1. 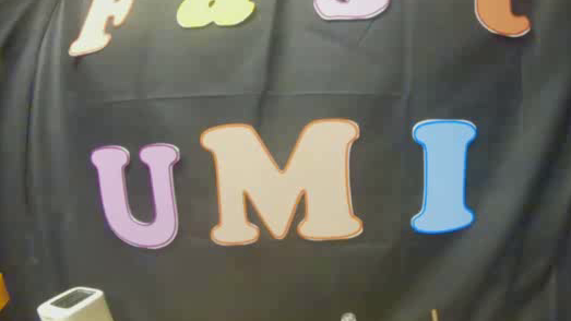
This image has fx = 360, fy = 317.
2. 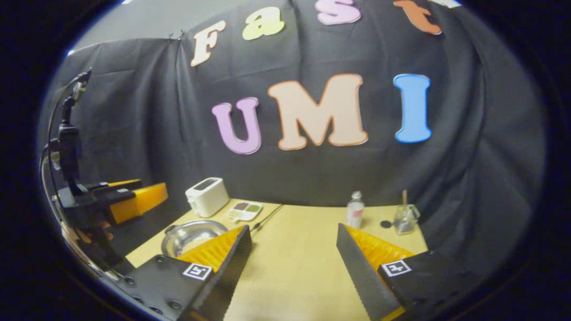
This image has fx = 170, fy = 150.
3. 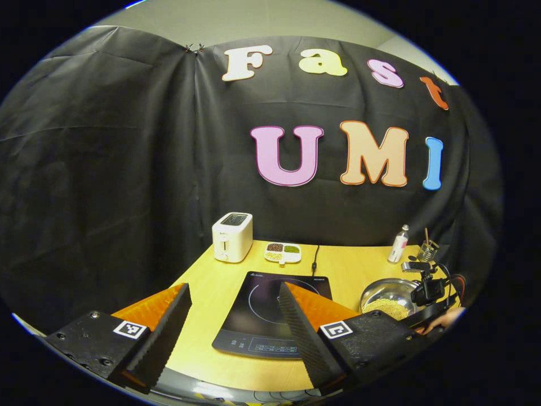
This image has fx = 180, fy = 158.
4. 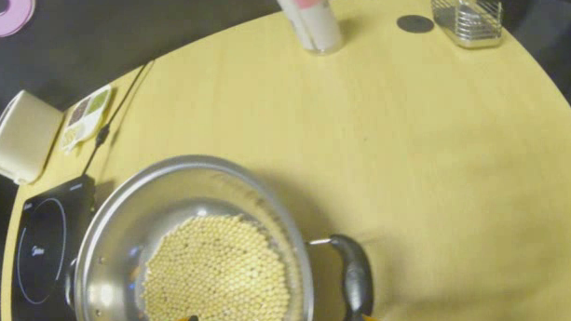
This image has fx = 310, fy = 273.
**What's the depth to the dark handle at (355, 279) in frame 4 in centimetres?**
17.2 centimeters

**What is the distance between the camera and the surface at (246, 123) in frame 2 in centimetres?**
73.3 centimeters

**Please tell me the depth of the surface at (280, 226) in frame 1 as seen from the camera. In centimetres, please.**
82.7 centimeters

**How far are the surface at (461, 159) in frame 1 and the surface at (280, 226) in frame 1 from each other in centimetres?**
47.5 centimeters

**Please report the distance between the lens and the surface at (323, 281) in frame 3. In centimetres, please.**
50.3 centimeters

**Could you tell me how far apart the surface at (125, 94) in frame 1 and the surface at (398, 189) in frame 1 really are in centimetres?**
75.6 centimeters

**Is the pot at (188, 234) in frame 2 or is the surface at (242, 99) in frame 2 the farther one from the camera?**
The surface at (242, 99) in frame 2

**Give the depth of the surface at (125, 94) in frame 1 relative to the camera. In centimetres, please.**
85.3 centimeters

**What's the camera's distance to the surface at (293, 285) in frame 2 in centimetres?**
35.4 centimeters

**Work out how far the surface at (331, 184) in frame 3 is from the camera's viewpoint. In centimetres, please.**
76.0 centimeters

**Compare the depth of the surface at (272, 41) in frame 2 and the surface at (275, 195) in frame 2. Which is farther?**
The surface at (275, 195) in frame 2

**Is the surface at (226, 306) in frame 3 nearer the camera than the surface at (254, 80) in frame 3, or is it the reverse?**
The surface at (226, 306) in frame 3

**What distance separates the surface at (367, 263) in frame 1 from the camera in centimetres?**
80.3 centimeters

